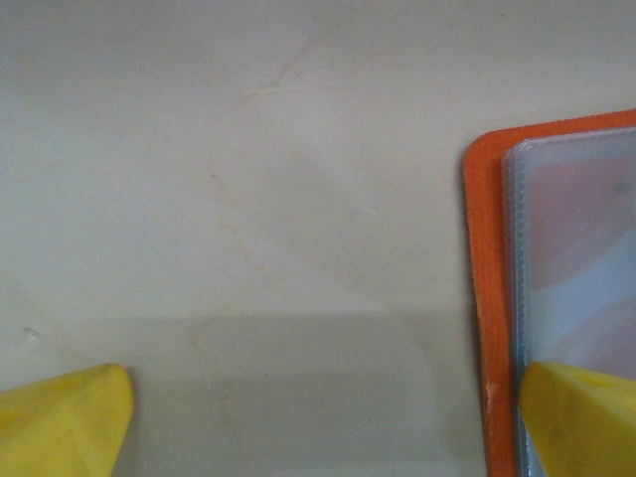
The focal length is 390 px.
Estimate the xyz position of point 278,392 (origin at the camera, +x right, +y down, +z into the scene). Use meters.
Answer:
(-0.010, 0.039, 0.098)

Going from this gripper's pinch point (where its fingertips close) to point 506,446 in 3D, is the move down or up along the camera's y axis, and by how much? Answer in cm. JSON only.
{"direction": "down", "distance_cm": 1.8}

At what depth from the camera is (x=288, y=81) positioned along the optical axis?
89 millimetres

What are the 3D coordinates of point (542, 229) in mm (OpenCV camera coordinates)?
(53, -2, 92)

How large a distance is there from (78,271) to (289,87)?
0.067 meters

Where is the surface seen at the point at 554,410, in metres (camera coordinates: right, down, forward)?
(0.049, 0.036, 0.081)

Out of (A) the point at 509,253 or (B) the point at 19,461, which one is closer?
(B) the point at 19,461

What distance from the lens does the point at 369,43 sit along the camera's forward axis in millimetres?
88

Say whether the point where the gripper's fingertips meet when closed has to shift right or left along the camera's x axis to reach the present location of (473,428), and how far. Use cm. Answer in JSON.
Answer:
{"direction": "right", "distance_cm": 3.8}

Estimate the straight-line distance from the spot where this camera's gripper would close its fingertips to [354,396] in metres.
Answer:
0.010

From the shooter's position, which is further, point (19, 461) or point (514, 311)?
point (514, 311)

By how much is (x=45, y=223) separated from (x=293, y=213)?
0.059m

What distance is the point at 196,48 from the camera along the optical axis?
87 mm

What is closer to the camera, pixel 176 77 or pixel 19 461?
pixel 19 461

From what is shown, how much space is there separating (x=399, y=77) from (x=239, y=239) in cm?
5.3

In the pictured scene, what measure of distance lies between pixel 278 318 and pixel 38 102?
75 millimetres

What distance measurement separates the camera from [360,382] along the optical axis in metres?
0.098

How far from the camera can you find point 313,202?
0.092 metres

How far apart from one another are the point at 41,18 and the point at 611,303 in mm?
148

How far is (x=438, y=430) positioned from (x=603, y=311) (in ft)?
0.164

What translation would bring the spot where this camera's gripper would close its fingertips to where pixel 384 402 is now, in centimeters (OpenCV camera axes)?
(1.5, 0.7, 0.5)

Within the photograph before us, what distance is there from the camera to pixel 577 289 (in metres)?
0.094

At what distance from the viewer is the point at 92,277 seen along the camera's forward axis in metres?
0.094

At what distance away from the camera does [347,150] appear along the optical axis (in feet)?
0.297

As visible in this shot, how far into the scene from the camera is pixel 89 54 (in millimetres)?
87
